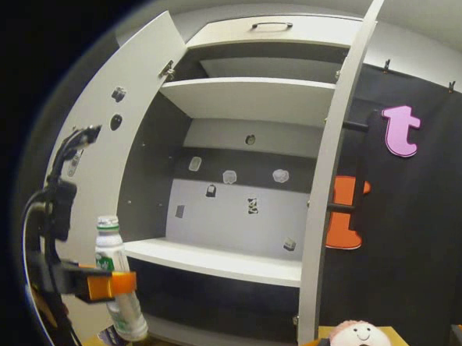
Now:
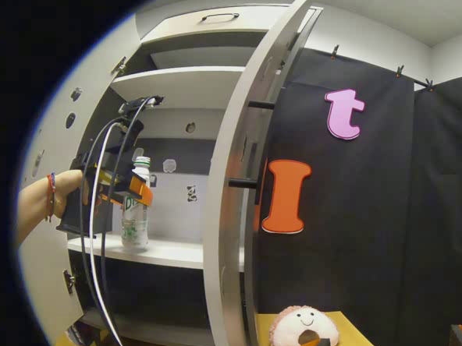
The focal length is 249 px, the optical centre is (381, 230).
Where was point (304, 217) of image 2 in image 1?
[363, 234]
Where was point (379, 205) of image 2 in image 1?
[437, 222]
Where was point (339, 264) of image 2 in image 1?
[396, 280]
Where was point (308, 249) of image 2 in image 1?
[367, 266]
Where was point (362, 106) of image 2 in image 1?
[418, 123]
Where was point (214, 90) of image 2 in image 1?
[273, 103]
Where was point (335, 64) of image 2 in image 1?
[389, 79]
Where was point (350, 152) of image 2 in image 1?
[408, 170]
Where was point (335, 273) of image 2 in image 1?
[390, 289]
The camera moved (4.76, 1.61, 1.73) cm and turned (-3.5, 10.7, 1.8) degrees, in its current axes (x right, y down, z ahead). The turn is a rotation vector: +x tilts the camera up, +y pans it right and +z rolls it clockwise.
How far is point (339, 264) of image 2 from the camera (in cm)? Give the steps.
Match in image 1: (396, 280)
Lens distortion: too large to triangulate
Depth ≈ 100.4 cm
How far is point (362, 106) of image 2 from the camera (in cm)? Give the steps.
Match in image 1: (418, 123)
Lens distortion: too large to triangulate
Depth ≈ 101.3 cm
